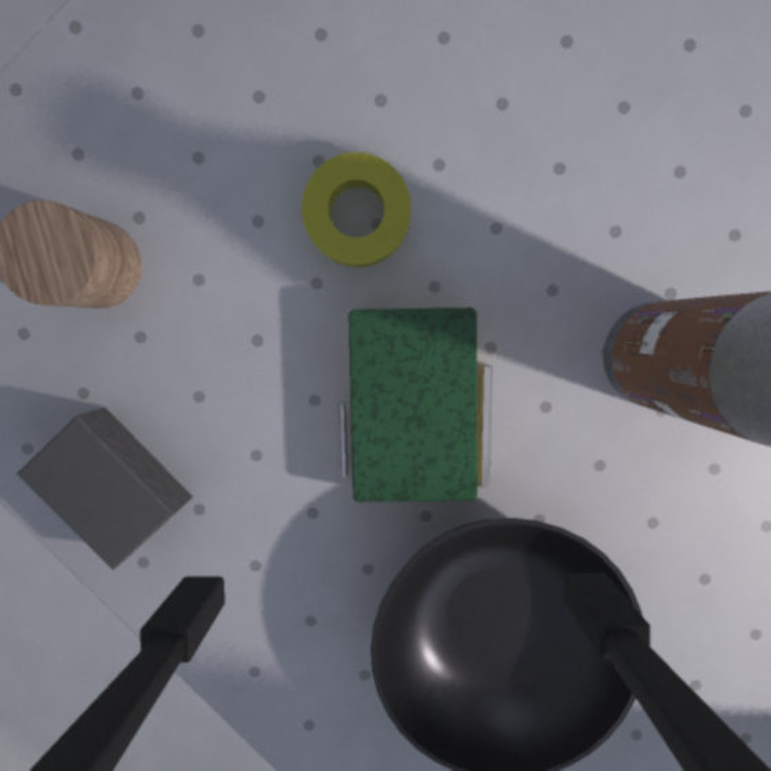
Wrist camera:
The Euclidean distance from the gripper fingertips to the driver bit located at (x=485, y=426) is 22.9cm.
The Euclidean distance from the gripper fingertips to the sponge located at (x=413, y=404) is 19.9cm.
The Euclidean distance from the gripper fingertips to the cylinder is 25.6cm.
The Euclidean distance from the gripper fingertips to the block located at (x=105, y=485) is 25.2cm.
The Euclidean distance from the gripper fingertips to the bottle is 18.1cm.
